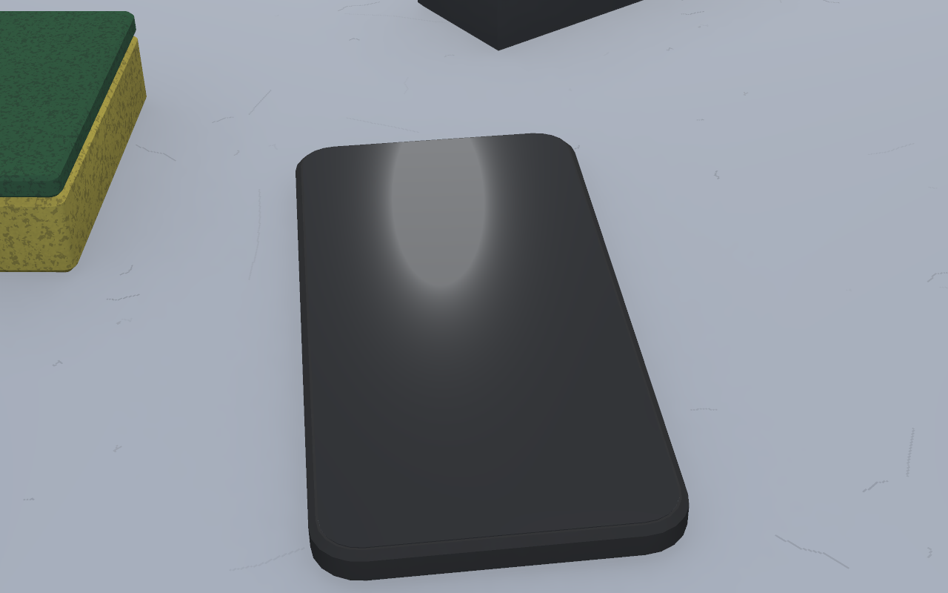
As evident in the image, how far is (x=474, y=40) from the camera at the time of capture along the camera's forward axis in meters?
0.469

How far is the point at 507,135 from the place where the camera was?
1.327 ft

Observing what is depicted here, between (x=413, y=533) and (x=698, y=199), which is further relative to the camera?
(x=698, y=199)

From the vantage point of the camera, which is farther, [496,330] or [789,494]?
[496,330]

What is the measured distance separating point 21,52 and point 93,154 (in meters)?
0.043

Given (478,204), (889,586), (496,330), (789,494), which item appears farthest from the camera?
(478,204)

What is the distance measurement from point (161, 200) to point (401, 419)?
119 millimetres

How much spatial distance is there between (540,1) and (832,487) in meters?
0.209

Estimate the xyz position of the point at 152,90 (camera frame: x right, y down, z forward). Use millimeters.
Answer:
(-94, -60, 445)

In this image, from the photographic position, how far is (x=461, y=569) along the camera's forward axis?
0.285 metres

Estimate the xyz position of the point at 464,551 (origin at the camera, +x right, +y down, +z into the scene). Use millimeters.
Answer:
(-2, 47, 282)

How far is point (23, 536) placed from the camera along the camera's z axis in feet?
0.972

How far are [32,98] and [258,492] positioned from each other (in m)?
0.136

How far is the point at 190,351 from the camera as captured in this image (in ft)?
1.126

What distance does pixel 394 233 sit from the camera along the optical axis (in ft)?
1.202

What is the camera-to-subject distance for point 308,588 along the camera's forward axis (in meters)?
0.284

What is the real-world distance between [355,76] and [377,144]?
0.056 metres

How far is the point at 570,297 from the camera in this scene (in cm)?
34.4

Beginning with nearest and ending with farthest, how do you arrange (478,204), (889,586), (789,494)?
(889,586)
(789,494)
(478,204)

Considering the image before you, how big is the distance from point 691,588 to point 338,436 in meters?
0.076

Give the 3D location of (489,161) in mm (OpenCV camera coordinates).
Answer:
(4, -35, 393)

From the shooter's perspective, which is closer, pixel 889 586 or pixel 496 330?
pixel 889 586

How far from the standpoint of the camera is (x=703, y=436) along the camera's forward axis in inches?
12.50
